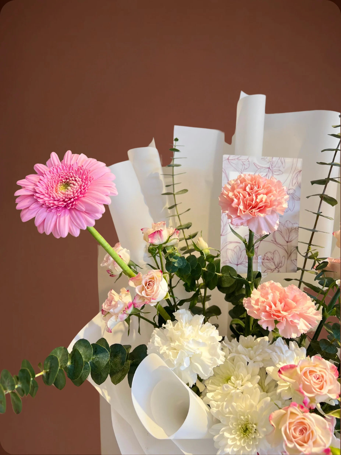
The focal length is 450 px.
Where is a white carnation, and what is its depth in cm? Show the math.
Position in the image: (187, 346)
Edge pixels: (156, 328), (217, 366)
Apparent size = √((217 − 156)² + (366 − 328)²) = 72 px
True size ≈ 6.9 cm
Depth = focal length × true size ÷ apparent size = 450 × 6.9 ÷ 72 = 43.1 cm
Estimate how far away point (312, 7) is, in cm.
69.4
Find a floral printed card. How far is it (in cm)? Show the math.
Position in the image: (289, 223)
Edge pixels: (263, 272), (268, 156)
Apparent size = √((268 − 263)² + (272 − 156)²) = 116 px
True size ≈ 13.8 cm
Depth = focal length × true size ÷ apparent size = 450 × 13.8 ÷ 116 = 53.5 cm
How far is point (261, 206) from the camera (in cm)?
42.9
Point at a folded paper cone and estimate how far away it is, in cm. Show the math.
Position in the image: (167, 403)
Edge pixels: (137, 368), (200, 438)
Apparent size = √((200 − 137)² + (438 − 368)²) = 94 px
True size ≈ 9.2 cm
Depth = focal length × true size ÷ apparent size = 450 × 9.2 ÷ 94 = 44.0 cm
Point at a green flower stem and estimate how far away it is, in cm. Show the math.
Position in the image: (250, 278)
Edge pixels: (246, 336), (251, 230)
Apparent size = √((251 − 246)² + (336 − 230)²) = 106 px
True size ≈ 11.2 cm
Depth = focal length × true size ÷ apparent size = 450 × 11.2 ÷ 106 = 47.5 cm
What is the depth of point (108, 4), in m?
0.736
